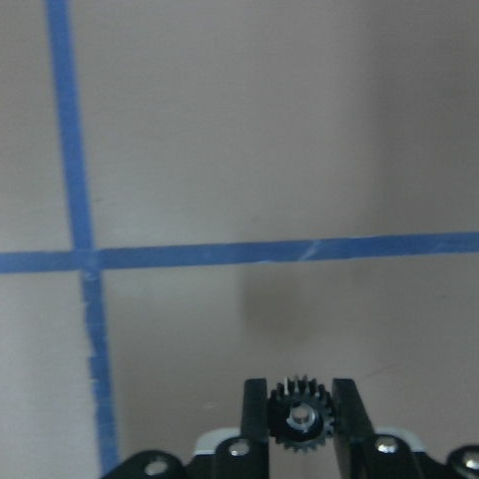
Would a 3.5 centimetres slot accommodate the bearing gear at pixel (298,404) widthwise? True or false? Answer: True
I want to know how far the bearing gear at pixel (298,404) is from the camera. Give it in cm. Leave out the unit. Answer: 14.2
